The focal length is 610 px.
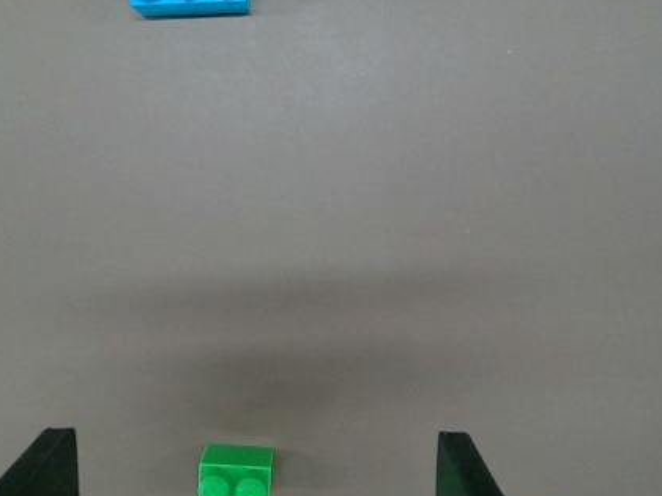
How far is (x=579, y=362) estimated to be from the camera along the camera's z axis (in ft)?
1.885

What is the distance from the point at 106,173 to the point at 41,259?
0.098 metres

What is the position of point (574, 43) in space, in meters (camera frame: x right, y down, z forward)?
(0.210, -0.178, 0.529)

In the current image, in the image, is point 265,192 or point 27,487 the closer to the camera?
point 27,487

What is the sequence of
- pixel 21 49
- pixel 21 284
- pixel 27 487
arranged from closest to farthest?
pixel 27 487
pixel 21 49
pixel 21 284

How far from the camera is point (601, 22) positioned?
1.729 ft

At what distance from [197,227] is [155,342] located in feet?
0.371

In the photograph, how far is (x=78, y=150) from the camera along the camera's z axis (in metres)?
0.522

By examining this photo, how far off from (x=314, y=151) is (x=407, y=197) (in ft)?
0.300

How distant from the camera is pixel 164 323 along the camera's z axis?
551 millimetres

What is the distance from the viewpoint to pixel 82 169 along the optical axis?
1.724ft

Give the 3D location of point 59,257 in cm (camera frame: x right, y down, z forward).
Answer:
(-24.5, 0.8, 53.7)

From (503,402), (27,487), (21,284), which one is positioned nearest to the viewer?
(27,487)

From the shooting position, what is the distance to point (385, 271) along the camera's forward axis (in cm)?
55.2

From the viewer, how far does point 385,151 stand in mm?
536

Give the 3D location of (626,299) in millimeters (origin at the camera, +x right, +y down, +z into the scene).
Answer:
(266, 46, 567)

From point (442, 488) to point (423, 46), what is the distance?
44.2cm

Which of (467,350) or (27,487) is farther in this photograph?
(467,350)

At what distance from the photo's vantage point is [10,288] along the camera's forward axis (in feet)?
1.769

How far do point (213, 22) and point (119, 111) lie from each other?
4.44 inches

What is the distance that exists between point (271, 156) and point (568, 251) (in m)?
0.277

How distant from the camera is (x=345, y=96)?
0.527 meters

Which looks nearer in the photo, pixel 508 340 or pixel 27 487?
pixel 27 487
